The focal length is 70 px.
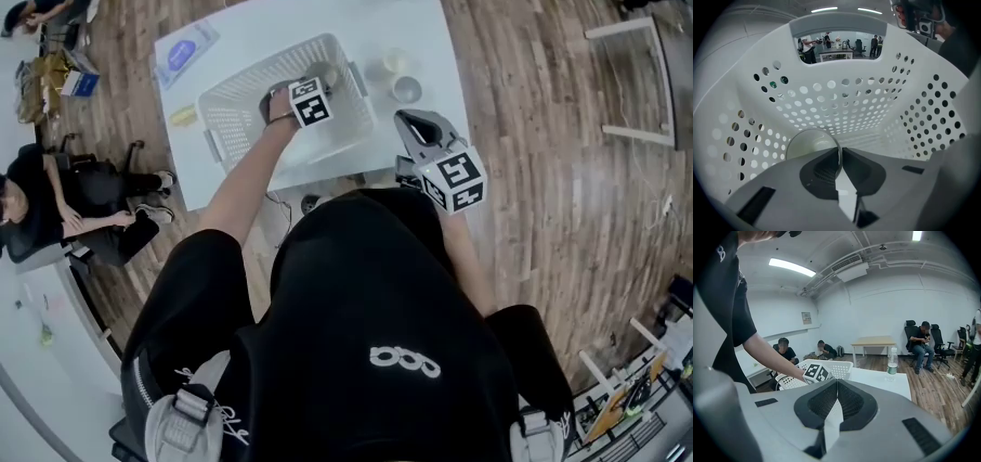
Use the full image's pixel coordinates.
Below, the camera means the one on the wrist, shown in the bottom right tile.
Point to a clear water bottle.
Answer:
(891, 359)

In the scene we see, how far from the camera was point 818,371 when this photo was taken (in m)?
0.22

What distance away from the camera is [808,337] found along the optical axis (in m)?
2.93

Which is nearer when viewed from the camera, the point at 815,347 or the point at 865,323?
the point at 865,323

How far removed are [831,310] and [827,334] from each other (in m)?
1.16

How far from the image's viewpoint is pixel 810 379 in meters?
0.20

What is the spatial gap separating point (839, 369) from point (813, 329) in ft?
10.29

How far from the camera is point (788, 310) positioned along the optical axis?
6.957ft

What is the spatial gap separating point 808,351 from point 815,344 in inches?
21.69

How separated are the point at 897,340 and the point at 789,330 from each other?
3.80m

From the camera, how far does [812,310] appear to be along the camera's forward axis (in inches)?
118.63

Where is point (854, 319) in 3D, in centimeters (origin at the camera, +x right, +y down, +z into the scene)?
(63.9, -100.6, 241.4)

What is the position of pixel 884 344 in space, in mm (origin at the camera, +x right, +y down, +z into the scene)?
(982, -37, 1272)

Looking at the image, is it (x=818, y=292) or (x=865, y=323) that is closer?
(x=865, y=323)

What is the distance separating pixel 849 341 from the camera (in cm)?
278.0

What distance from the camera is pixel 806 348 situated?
2.86 meters

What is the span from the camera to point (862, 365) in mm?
1973
